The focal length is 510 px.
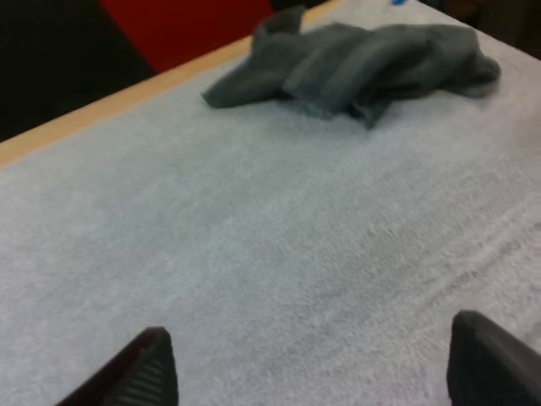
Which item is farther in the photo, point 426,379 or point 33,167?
point 33,167

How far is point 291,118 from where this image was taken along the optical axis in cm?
58.1

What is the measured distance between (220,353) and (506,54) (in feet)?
1.703

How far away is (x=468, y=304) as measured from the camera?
41.4cm

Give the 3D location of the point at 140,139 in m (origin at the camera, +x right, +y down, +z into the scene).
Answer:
(-0.154, -0.080, 0.566)

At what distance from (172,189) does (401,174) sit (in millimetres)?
229

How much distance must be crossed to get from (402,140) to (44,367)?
1.305ft

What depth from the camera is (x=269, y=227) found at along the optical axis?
0.476 meters

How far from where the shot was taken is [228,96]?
1.965ft

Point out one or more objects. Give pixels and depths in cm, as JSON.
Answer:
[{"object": "towel", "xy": [355, 64], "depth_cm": 56.4}]

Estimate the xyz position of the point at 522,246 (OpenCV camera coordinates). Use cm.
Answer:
(21.0, 3.0, 45.2)

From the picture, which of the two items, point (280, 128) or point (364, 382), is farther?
point (280, 128)

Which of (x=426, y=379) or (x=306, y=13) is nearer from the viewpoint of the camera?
(x=426, y=379)

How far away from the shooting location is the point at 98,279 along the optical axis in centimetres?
45.0

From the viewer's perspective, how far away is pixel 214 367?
38.8cm

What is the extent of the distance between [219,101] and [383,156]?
202mm

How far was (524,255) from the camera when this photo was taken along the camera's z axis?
445mm

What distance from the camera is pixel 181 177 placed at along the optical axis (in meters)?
0.525
